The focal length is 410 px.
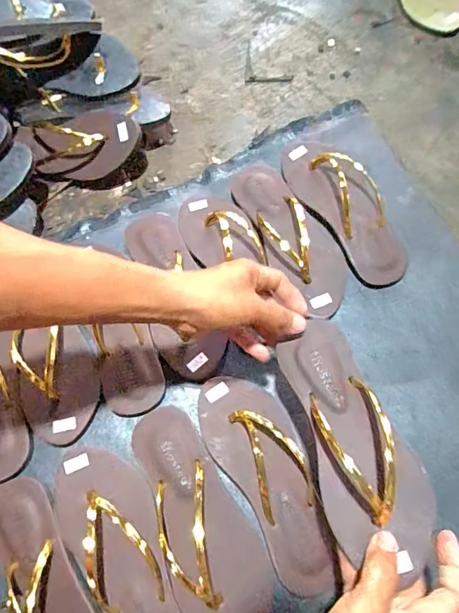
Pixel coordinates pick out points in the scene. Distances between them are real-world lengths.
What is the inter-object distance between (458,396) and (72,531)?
450 millimetres

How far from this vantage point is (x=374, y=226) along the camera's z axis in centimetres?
53.5

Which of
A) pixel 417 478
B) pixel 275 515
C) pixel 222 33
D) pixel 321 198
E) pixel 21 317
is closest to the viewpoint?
pixel 21 317

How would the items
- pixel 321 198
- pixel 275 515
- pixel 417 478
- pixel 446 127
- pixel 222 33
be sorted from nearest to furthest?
pixel 417 478, pixel 275 515, pixel 321 198, pixel 446 127, pixel 222 33

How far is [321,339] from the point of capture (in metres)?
0.417

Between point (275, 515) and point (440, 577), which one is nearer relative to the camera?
point (440, 577)

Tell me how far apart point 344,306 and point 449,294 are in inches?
5.43

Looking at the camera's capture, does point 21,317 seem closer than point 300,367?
Yes

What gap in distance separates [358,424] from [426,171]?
16.50 inches

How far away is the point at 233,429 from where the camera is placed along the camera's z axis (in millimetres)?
459

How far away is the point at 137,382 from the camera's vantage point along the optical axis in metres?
0.482

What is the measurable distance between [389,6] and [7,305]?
2.524 ft

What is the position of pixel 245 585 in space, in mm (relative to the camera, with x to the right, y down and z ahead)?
(15, 271, 401)

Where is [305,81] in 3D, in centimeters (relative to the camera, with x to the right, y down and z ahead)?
(12.2, -36.0, 66.0)

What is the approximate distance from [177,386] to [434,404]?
29.9 cm

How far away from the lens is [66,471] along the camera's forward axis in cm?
43.9

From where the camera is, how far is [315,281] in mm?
525

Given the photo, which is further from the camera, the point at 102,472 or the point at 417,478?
the point at 102,472

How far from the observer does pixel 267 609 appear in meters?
0.393

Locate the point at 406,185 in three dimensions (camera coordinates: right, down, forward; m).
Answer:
(0.255, -0.174, 0.593)

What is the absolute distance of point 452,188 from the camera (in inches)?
23.57

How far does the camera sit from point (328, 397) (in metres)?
0.392

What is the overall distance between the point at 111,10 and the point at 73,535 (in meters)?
0.830
